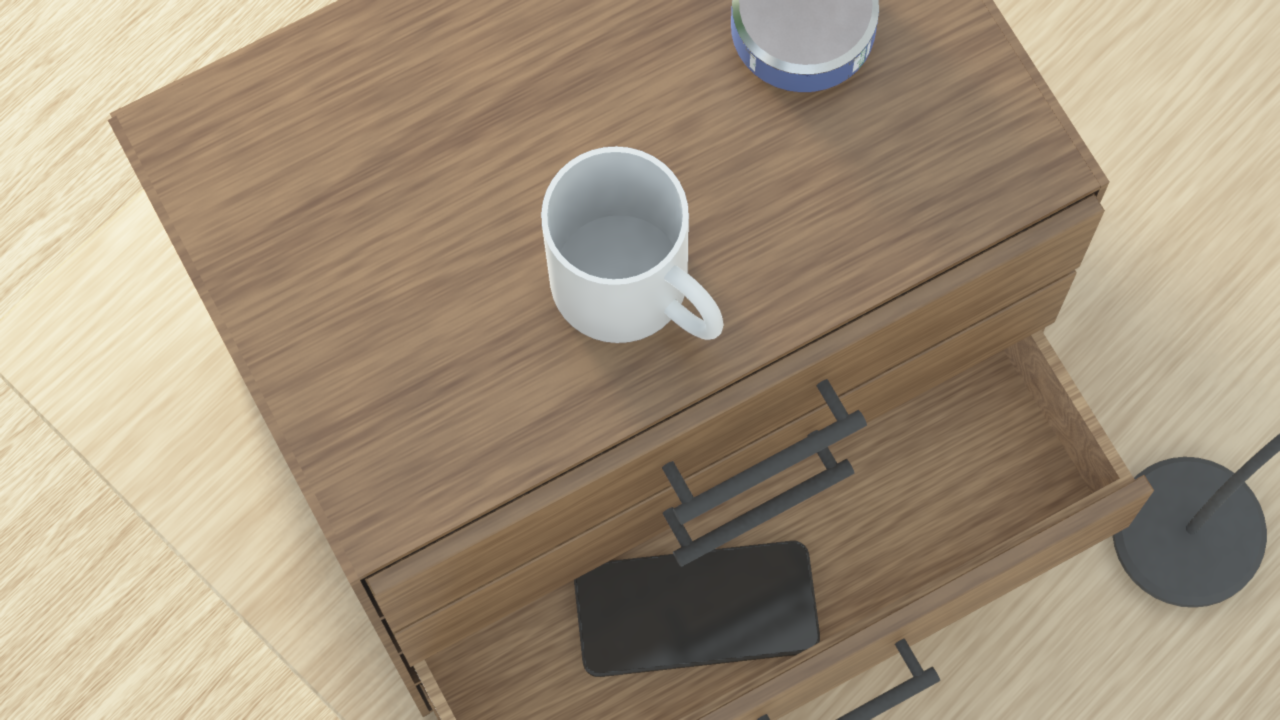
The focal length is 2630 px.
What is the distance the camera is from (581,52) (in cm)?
154.6

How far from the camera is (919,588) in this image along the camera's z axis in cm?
170.0

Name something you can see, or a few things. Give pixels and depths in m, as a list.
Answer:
- phone (697, 609): 1.771 m

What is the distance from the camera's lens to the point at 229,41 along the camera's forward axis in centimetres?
290.7

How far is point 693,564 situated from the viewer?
178.1 centimetres

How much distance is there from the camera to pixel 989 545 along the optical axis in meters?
1.791

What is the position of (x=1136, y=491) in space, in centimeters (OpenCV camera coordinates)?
(32.1, 8.5, 169.8)

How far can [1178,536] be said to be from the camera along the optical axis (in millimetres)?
1894

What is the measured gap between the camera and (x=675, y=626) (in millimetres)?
1768

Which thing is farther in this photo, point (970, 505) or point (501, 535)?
point (970, 505)

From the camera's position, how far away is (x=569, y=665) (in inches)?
69.66

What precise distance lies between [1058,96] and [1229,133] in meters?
0.133

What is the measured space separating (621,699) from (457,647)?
4.58 inches

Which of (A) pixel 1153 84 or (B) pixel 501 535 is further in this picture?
(A) pixel 1153 84

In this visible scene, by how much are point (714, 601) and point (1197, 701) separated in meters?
0.372

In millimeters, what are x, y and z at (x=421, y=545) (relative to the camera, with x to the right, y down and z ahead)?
(-122, 103, 1461)

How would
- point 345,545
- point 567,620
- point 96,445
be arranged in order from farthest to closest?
point 96,445
point 567,620
point 345,545

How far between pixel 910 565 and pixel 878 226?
0.354 meters
